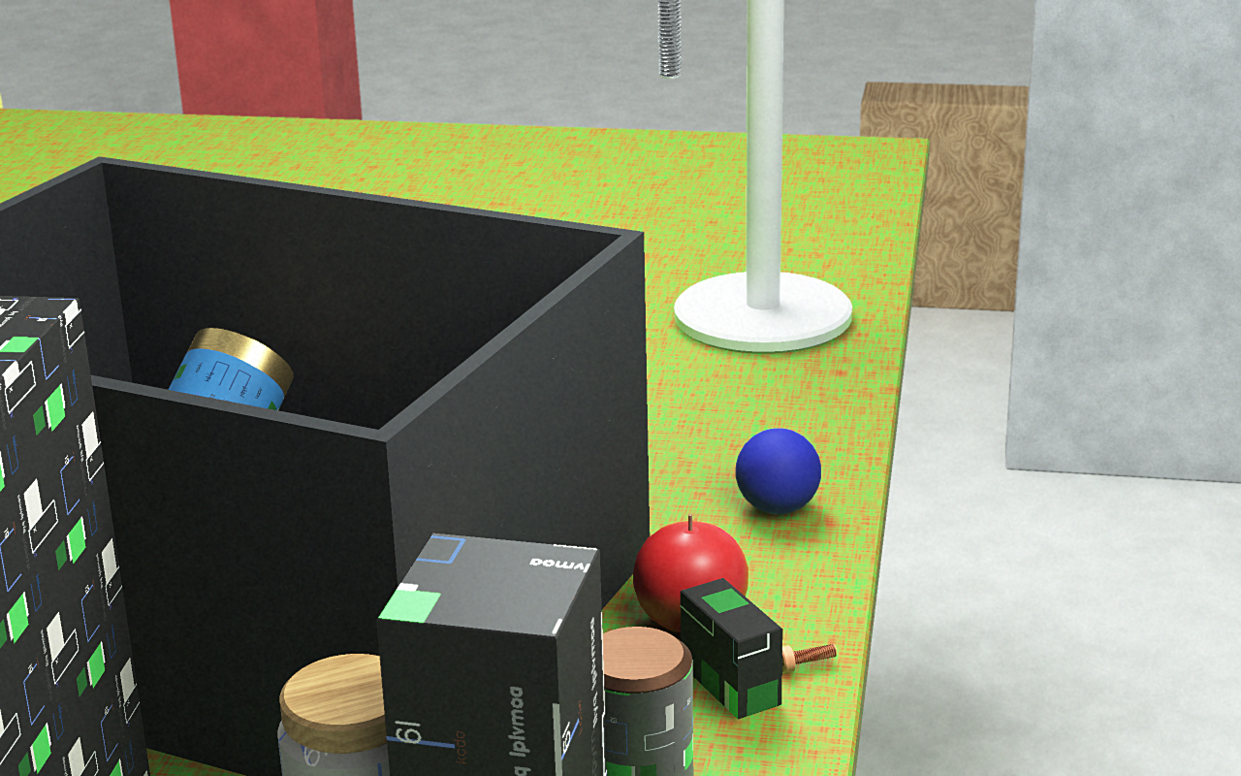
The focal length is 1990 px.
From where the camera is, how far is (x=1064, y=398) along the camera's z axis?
9.183 ft

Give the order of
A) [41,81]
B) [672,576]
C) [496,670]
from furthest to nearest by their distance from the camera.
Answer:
[41,81] > [672,576] > [496,670]

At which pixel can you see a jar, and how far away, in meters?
(334,719), 0.857 meters

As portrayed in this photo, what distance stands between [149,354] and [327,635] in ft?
1.436

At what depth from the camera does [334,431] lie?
3.105 feet

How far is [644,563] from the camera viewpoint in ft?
3.831

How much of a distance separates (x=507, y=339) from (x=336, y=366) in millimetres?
295

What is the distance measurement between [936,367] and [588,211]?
4.740ft

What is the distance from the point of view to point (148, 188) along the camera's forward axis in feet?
4.312

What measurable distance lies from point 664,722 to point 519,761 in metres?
0.113

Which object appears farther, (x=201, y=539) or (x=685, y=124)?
(x=685, y=124)

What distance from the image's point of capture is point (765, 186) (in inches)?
61.17

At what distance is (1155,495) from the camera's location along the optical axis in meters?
2.785

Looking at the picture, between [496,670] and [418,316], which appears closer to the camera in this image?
[496,670]

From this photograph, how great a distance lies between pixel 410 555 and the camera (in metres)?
0.975

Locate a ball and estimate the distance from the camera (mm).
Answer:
[778, 470], 1284 mm

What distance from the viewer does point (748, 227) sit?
5.169ft

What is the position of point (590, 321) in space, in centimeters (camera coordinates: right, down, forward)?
(-1.7, -3.8, 113.0)

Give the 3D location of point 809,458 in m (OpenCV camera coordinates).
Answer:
(0.123, 0.046, 1.293)
